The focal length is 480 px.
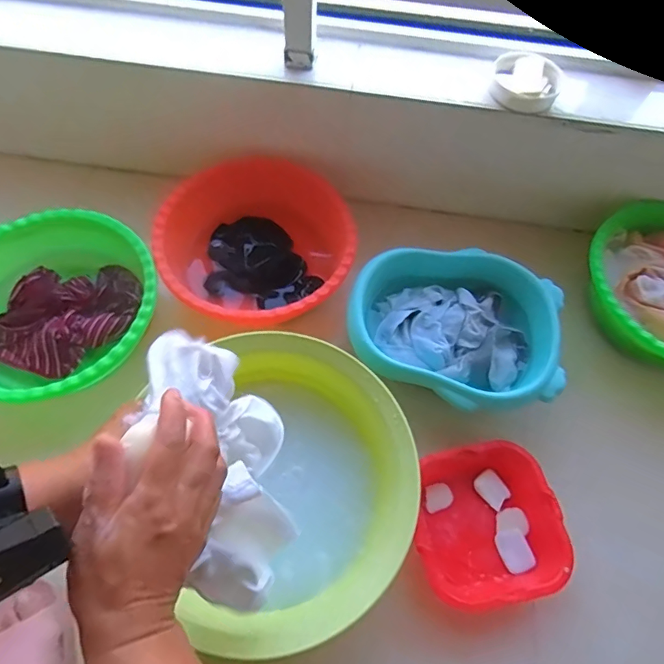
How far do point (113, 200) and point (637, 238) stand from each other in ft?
3.316

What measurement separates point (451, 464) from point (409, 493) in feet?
0.409

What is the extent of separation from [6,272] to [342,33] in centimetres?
63.9

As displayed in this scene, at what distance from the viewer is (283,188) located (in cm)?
86.5

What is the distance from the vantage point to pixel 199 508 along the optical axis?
316 mm

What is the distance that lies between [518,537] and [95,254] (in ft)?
2.544

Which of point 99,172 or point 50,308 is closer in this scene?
point 50,308

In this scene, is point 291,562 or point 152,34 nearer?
point 291,562

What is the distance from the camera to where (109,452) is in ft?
0.968

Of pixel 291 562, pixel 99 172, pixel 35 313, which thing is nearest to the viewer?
pixel 291 562

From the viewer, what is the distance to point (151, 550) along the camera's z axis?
11.03 inches

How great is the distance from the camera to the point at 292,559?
58.5cm

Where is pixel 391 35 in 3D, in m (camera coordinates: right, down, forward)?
(0.096, -0.475, 0.768)

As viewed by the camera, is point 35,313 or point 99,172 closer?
point 35,313

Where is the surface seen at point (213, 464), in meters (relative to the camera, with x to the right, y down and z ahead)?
(-0.082, 0.092, 0.333)

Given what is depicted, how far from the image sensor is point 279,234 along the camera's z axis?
0.851 metres

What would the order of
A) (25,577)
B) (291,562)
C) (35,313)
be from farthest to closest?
1. (35,313)
2. (291,562)
3. (25,577)

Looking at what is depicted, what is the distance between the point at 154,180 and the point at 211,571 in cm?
82.5

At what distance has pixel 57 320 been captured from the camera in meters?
0.719

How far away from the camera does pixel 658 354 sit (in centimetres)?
68.8

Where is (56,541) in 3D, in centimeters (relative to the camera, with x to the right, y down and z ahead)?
(-14.6, 11.1, 25.5)

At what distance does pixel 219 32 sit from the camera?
86.5 centimetres

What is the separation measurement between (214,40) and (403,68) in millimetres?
371
